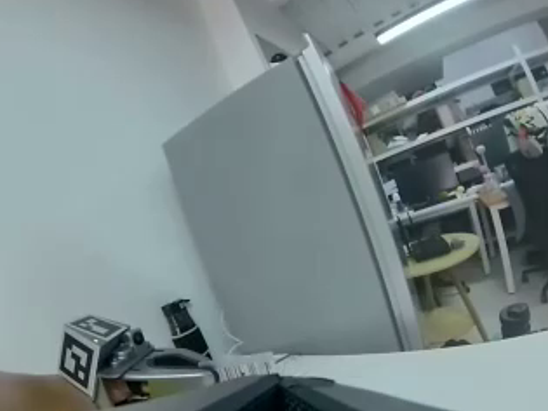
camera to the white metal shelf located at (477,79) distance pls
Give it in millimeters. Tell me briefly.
Around 2130 millimeters.
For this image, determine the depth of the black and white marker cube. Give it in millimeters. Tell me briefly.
I'd estimate 244 millimeters.
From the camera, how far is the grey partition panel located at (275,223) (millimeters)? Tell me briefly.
Its depth is about 683 millimeters.
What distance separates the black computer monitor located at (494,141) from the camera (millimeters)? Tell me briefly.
About 1847 millimeters from the camera.
